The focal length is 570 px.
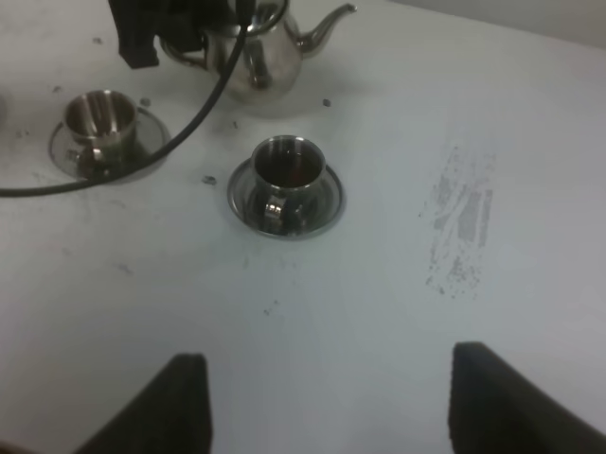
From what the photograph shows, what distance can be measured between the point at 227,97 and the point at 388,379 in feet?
1.02

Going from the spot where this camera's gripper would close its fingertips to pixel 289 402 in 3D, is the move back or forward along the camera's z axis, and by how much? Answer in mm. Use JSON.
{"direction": "forward", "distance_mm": 247}

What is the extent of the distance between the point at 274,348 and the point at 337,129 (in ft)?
0.77

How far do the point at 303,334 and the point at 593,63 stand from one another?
0.47 meters

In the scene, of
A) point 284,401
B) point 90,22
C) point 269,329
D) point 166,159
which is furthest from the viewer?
point 90,22

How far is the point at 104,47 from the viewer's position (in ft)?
1.91

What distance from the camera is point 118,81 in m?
0.55

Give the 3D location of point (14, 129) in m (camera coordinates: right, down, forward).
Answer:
(-0.249, -0.088, 0.501)

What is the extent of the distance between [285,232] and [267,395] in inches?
5.10

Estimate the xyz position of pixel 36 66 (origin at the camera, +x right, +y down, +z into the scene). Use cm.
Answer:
(-25.6, -15.9, 55.6)

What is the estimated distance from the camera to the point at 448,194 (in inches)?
19.38

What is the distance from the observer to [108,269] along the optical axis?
1.376 feet

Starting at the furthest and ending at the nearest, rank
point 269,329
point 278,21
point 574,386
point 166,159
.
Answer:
point 166,159 > point 278,21 > point 269,329 > point 574,386

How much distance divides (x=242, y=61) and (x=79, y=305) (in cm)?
22.0

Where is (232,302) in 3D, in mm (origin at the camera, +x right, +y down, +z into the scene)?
(-50, 51, 409)

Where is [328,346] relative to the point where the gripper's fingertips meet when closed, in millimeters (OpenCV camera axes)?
(14, 49, 273)

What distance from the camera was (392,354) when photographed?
0.39 meters

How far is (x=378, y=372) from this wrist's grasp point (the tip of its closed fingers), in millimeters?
276

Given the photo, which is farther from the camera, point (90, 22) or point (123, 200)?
point (90, 22)

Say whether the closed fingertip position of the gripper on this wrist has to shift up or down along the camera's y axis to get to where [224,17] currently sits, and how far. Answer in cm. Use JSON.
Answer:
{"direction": "up", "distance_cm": 18.7}

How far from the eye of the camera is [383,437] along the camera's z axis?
0.36m

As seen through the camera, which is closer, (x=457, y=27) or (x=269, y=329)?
(x=269, y=329)

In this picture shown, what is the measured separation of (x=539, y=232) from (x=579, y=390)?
1.312 ft

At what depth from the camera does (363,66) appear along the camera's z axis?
0.60m

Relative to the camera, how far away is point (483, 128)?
55.0cm

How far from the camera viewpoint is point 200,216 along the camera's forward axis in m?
0.46

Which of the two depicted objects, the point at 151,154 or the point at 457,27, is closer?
the point at 151,154
